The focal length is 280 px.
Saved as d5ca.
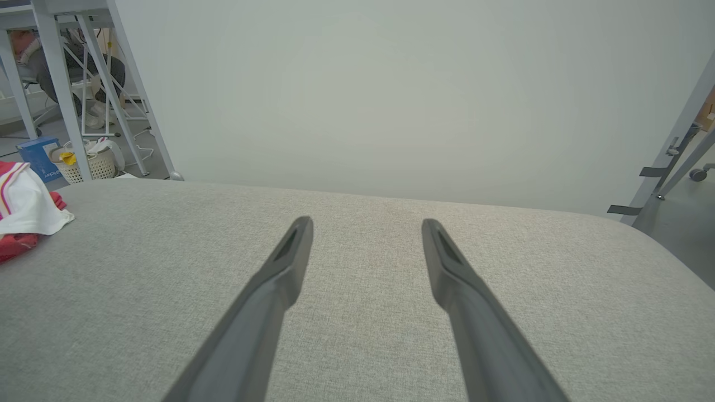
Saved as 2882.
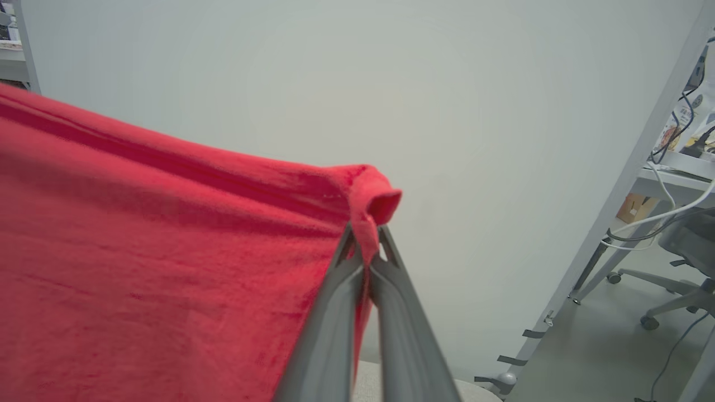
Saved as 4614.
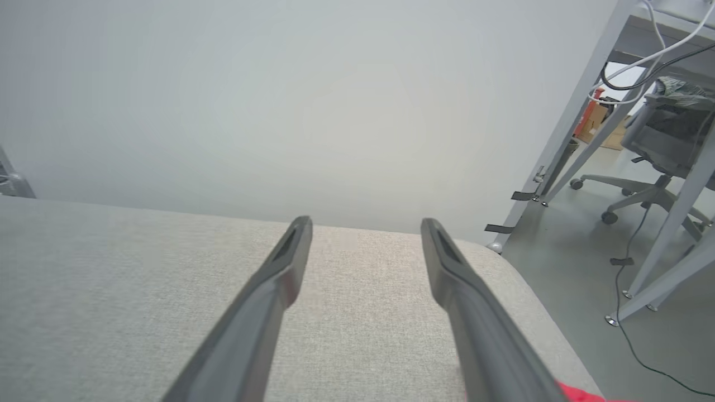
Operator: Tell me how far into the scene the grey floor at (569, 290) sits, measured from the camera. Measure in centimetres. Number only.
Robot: 97.9
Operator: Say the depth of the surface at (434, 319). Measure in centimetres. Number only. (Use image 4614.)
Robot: 29.7
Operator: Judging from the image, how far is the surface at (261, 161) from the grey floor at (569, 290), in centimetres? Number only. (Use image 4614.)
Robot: 113.8
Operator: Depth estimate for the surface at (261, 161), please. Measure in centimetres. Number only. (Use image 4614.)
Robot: 51.3
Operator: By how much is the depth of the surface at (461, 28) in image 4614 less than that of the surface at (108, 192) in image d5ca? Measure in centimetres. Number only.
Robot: 6.3
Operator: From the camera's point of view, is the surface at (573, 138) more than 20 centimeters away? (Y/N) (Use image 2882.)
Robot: Y.
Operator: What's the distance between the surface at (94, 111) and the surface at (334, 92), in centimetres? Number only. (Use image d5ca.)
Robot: 223.3
